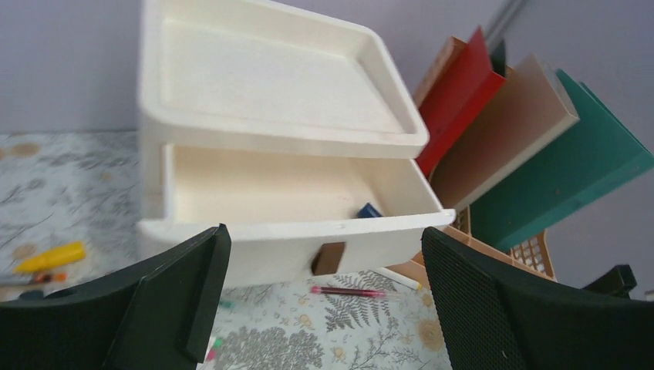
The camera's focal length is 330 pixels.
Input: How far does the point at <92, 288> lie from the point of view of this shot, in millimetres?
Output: Somewhere near 77mm.
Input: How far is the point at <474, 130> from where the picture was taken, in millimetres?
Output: Close to 567mm.
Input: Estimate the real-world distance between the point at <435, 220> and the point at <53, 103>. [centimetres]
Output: 52.2cm
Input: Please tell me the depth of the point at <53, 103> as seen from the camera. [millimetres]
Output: The point at <53, 103> sits about 454mm away.
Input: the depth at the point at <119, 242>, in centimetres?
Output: That's 41.3cm.
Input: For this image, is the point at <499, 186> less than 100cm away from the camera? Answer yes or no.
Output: yes
